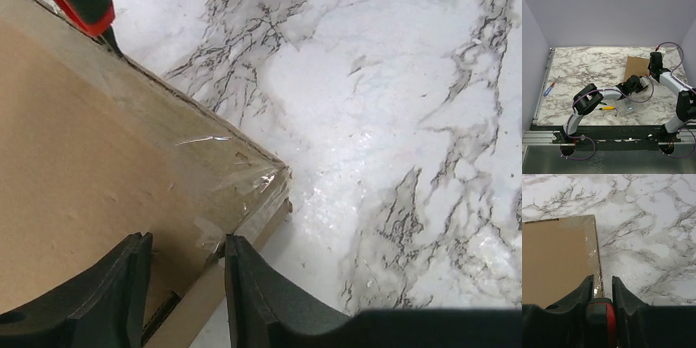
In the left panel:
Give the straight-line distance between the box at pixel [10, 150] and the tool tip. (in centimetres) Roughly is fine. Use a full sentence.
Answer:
The Euclidean distance from the gripper fingertips to the box at pixel [10, 150] is 10cm.
